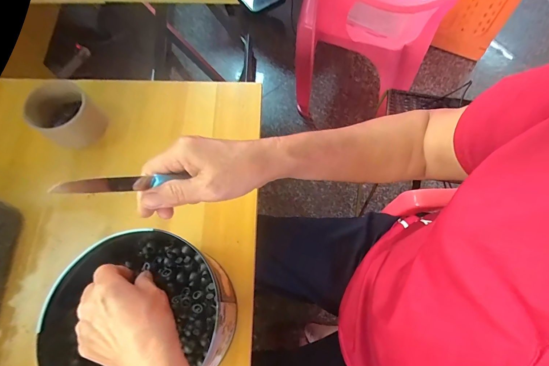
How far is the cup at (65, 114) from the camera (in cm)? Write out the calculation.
Endpoints: (35, 88), (92, 144)
Physical size ≈ 11.8 cm
Apparent size = sqrt((92 - 35)^2 + (144 - 88)^2) = 80 px
Focal length ≈ 290 px
Distance from the camera = focal length * physical size / apparent size = 290 * 11.8 / 80 = 42.8 cm
